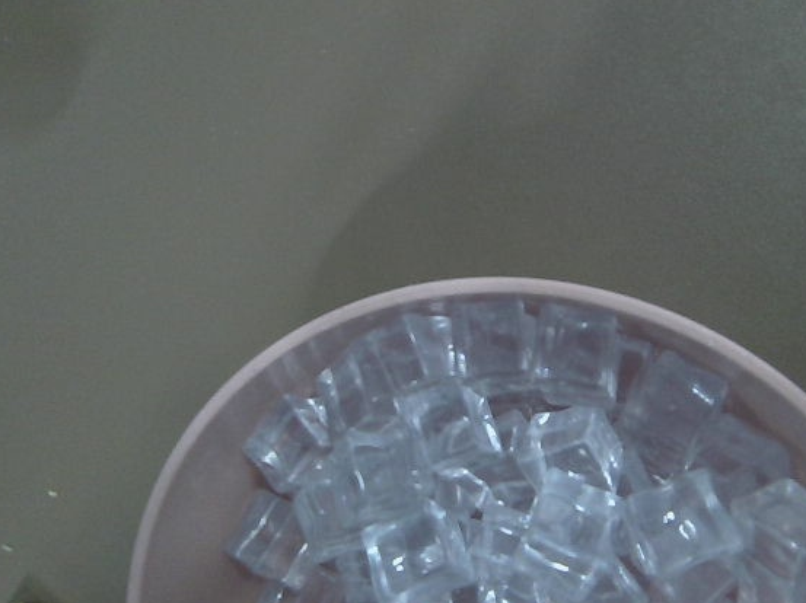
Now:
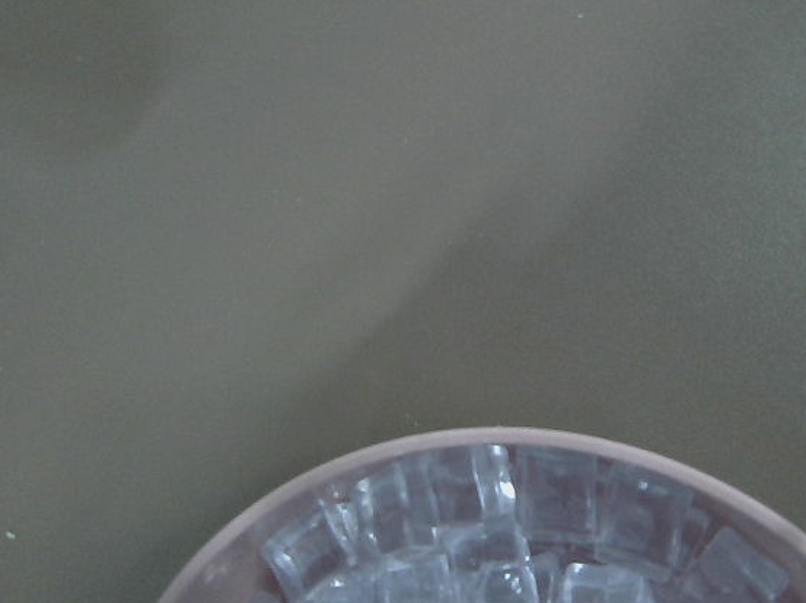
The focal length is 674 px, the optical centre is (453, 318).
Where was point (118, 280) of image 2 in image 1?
[89, 244]
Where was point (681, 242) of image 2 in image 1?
[606, 95]
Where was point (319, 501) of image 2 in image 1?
[285, 396]
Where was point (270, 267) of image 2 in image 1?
[222, 202]
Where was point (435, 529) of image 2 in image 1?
[395, 400]
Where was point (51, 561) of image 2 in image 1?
[93, 510]
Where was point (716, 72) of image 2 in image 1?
out of view
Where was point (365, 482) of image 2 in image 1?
[328, 374]
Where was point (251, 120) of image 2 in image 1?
[174, 63]
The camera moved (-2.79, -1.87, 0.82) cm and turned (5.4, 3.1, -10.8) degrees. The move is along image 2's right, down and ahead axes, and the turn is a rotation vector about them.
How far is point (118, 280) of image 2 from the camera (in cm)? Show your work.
Match in image 1: (89, 244)
Lens distortion: small
Corrected for the turn = (89, 244) rotated by (-5.4, -3.1, 10.8) degrees = (60, 235)
Shift in x = 60 − 118 = -58 px
Pixels from centre = 60 − 453 = -393 px
Depth = (focal length × move right − pixels from centre × move ahead) / shift = (674 × (-2.79) − (-393) × 0.82) / (-58) = (-1880.46 − (-322.26)) / (-58) = -1558.2 / (-58) = 26.9 cm
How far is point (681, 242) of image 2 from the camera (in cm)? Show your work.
Match in image 1: (606, 95)
Lens distortion: small
Corrected for the turn = (606, 95) rotated by (-5.4, -3.1, 10.8) degrees = (597, 193)
Shift in x = 597 − 681 = -84 px
Pixels from centre = 597 − 453 = 144 px
Depth = (focal length × move right − pixels from centre × move ahead) / shift = (674 × (-2.79) − 144 × 0.82) / (-84) = (-1880.46 − 118.08) / (-84) = -1998.54 / (-84) = 23.8 cm
